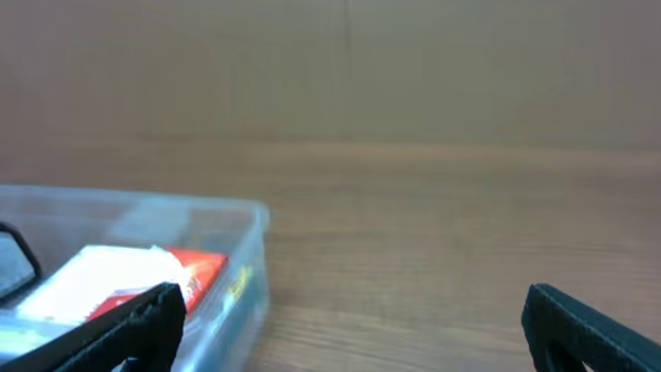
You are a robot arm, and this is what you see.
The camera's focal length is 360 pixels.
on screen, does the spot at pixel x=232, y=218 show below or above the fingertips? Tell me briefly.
The spot at pixel x=232, y=218 appears above the fingertips in the photo.
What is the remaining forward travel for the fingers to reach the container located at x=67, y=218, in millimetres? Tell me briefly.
It's 232mm.
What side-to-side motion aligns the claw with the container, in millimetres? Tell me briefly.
From here, 286mm left.
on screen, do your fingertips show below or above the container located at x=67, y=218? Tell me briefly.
The fingertips appear below the container located at x=67, y=218 in the image.
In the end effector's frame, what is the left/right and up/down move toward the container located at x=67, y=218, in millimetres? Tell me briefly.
It's 286mm left and 120mm down in the gripper's frame.
